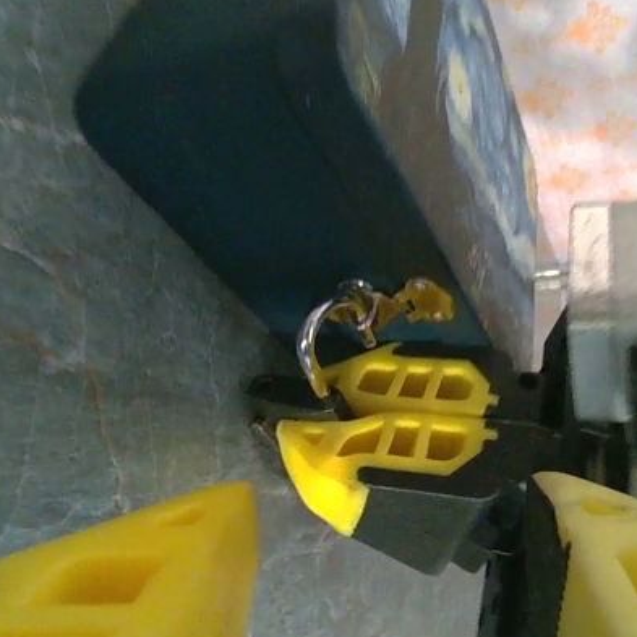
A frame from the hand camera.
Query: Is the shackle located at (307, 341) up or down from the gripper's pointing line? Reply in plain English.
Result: You'd move down.
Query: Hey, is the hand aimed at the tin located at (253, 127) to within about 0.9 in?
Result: No.
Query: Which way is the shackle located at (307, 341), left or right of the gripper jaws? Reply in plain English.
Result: Left.
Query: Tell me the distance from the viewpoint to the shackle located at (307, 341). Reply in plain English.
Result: Somewhere near 6.9 in.
